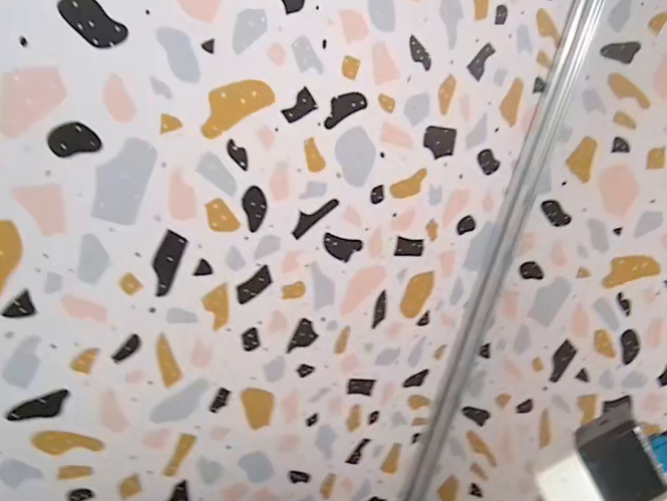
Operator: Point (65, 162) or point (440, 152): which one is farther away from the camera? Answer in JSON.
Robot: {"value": "point (440, 152)"}
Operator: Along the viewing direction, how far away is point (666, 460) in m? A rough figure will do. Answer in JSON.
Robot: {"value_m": 0.25}
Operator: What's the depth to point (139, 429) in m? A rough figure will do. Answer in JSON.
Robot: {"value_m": 0.70}
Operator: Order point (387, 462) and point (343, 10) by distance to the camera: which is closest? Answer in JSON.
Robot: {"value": "point (343, 10)"}
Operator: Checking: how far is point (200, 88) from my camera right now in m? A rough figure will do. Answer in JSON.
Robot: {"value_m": 0.62}
